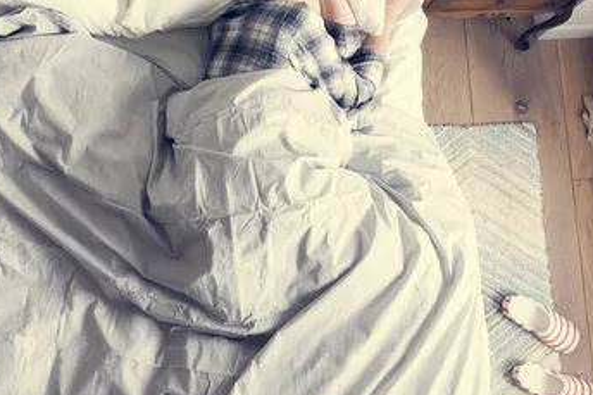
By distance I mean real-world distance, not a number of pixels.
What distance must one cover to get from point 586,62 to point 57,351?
1573mm

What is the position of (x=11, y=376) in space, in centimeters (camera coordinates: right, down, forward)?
(-48, 30, 141)

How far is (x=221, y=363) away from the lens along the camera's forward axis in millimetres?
1440

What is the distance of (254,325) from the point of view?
4.75 ft

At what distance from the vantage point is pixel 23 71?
5.07 feet

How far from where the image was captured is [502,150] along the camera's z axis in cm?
220

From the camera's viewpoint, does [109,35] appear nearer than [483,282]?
Yes

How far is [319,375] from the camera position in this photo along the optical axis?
1437 millimetres

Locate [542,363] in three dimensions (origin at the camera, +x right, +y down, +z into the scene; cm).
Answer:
(60, 40, 211)

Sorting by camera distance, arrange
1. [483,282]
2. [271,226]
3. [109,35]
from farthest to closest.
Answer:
[483,282] → [109,35] → [271,226]

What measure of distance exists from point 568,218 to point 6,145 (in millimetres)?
1413

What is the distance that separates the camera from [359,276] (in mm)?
1480

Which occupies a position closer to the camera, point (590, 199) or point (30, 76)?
point (30, 76)

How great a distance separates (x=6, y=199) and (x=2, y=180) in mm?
39

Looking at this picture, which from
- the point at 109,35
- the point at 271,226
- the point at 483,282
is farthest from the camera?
the point at 483,282

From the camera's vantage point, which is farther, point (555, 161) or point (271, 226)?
point (555, 161)

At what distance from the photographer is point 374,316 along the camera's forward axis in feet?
4.84

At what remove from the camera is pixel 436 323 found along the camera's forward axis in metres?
1.50

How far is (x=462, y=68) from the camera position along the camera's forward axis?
2228 millimetres

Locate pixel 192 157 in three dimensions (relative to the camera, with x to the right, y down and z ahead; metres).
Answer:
(-0.18, -0.07, 1.48)

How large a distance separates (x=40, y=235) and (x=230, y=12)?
23.2 inches

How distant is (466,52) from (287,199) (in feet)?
3.26

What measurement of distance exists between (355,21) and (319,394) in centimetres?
81
